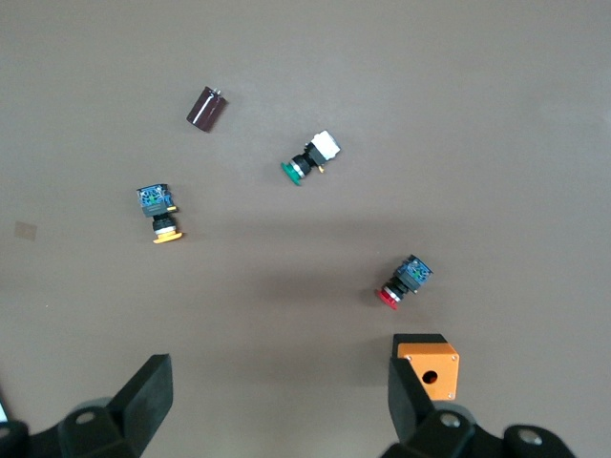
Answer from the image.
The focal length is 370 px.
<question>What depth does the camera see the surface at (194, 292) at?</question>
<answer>21.7 in.</answer>
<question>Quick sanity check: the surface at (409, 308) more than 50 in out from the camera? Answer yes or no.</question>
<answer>No.</answer>
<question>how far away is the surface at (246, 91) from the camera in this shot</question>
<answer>19.6 in.</answer>
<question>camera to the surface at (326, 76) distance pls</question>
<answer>19.5 in.</answer>
